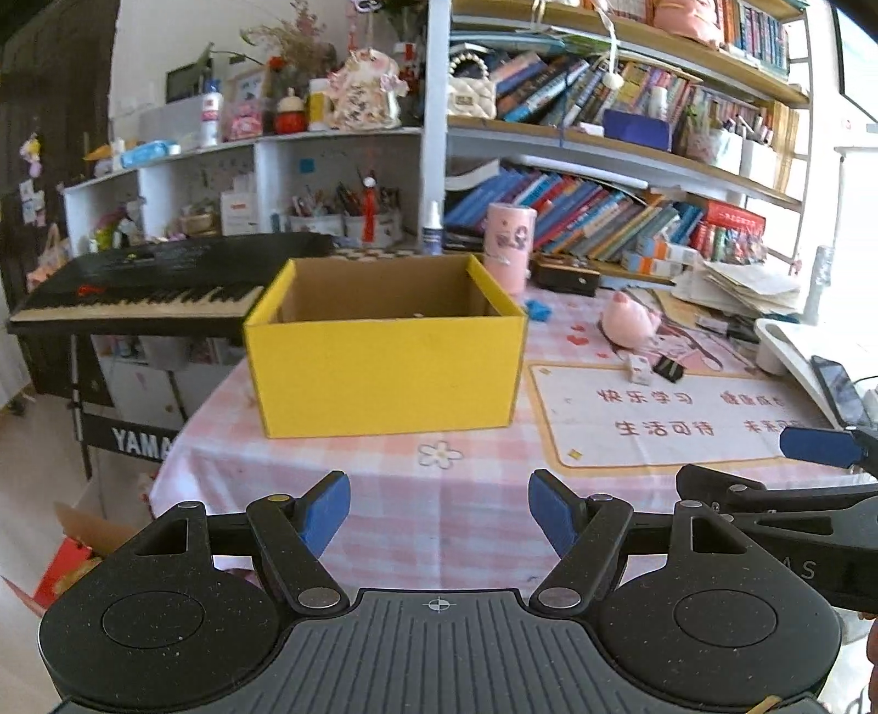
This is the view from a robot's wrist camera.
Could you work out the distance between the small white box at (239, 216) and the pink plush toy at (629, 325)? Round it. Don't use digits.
Ninety-one centimetres.
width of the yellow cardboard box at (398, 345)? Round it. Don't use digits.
Twenty-four centimetres.
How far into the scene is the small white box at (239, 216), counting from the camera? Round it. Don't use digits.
Eighty-nine centimetres.
